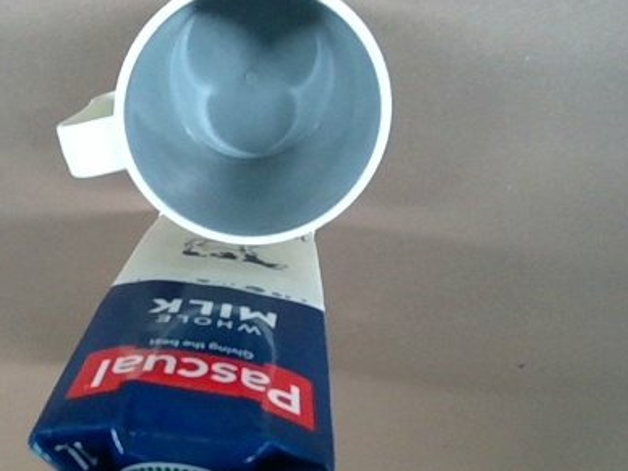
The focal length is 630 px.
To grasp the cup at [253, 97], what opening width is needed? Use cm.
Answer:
~8.1 cm
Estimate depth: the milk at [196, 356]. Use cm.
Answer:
~14.1 cm
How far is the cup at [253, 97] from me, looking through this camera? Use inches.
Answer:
~10.7 in
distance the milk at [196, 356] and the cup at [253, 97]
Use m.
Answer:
~0.163 m
